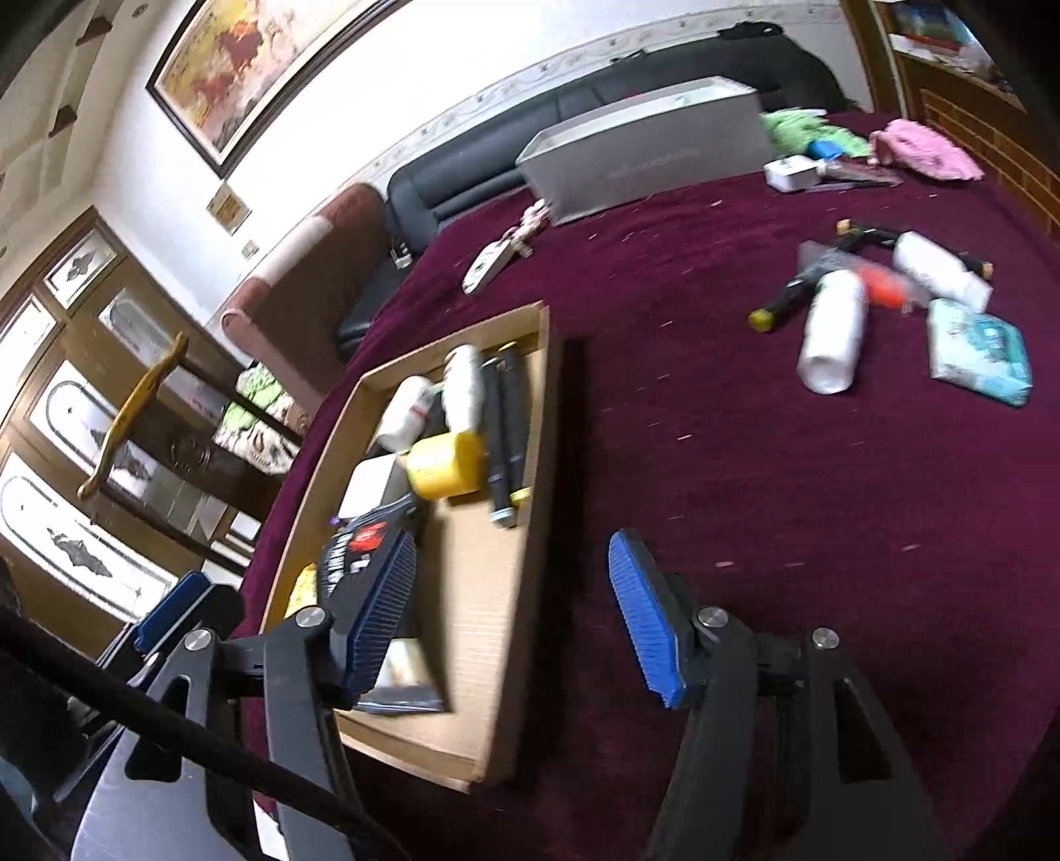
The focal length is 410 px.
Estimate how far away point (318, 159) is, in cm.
151.7
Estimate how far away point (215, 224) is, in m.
1.849
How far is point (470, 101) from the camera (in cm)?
125.6
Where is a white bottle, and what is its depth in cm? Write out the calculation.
Position in the image: (462, 390)
Endpoints: (442, 388), (483, 388)
Apparent span = 483 - 442 = 41 px
True span ≈ 3.2 cm
Distance = focal length * true span / apparent span = 410 * 3.2 / 41 = 32.0 cm
